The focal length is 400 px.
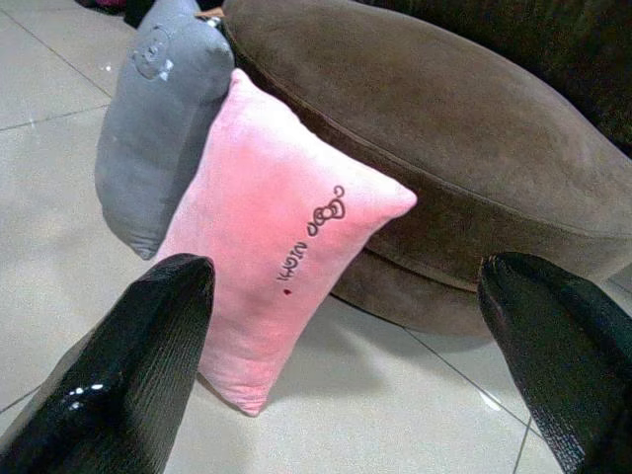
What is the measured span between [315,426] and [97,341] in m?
0.602

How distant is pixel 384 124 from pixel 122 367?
1.549ft

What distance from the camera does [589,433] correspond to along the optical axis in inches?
2.67

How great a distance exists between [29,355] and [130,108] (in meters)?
0.384

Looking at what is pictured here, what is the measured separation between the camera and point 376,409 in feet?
2.113

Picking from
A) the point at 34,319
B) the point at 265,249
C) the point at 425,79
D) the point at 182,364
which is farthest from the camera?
the point at 34,319

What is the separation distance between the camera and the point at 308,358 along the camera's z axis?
2.217 feet

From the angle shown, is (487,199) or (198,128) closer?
(487,199)

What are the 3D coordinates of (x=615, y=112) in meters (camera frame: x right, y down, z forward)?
(0.484, -0.197, 0.650)

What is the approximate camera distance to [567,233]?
1.633 feet

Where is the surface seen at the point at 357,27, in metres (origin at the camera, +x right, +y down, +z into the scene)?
(0.063, -0.302, 0.588)

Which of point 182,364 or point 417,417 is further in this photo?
point 417,417

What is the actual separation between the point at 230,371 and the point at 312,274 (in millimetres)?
195

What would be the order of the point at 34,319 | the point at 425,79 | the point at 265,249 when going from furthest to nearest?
1. the point at 34,319
2. the point at 425,79
3. the point at 265,249

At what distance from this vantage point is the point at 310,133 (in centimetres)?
48.3

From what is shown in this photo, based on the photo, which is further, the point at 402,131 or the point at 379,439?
the point at 379,439

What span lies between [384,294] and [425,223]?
18.2cm

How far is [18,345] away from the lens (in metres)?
0.575

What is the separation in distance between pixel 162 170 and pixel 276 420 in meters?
0.426

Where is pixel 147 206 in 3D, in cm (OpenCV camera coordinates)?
(-28.2, -4.7, 68.6)

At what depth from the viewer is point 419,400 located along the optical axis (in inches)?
26.59

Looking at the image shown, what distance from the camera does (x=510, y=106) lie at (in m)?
0.537

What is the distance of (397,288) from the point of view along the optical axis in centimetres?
64.6
